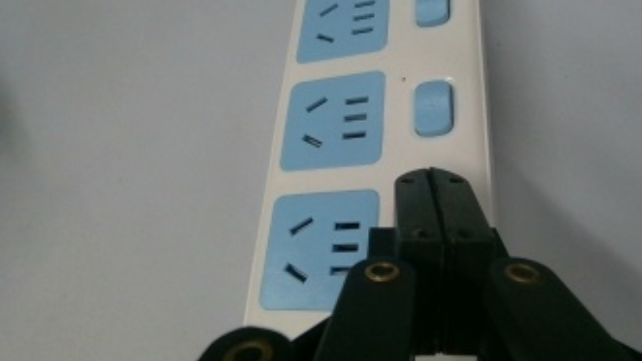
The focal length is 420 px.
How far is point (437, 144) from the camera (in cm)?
12.2
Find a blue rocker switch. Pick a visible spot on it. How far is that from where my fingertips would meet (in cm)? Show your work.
Where the fingertips would meet: at (418, 197), depth ≈ 11.2 cm
Blue rocker switch: at (433, 107), depth ≈ 12.6 cm
Forward = object depth - fingertip depth = 12.6 - 11.2 = 1.4 cm
Right of the fingertips ≈ 0.6 cm
Down from the fingertips ≈ -2.6 cm
Distance = √(forward² + right² + down²) = √(1.4² + 0.6² + (-2.6)²) = 3.0 cm
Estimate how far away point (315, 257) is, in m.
0.119
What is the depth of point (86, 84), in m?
0.236
